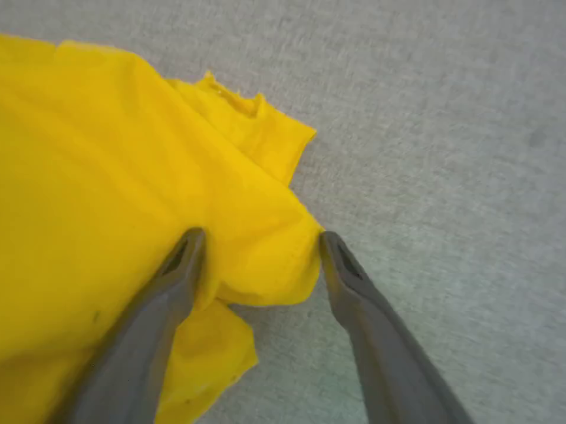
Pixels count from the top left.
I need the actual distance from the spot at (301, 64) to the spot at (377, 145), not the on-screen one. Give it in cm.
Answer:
about 4.4 cm
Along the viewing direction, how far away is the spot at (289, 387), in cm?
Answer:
about 10.9 cm
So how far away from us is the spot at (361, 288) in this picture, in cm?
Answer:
about 8.3 cm
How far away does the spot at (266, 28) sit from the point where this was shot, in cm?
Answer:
about 11.8 cm
